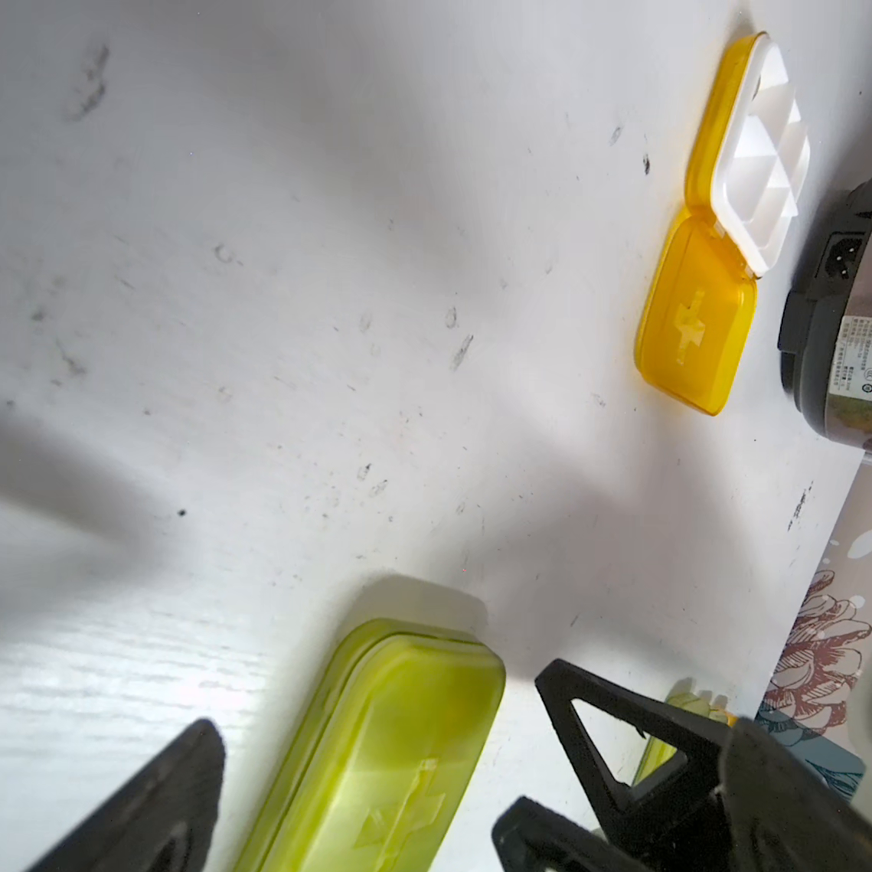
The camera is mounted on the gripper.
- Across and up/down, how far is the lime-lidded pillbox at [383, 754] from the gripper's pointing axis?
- 2.5 cm left, then 5.5 cm down
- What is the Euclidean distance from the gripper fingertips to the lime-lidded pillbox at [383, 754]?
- 7.0 cm
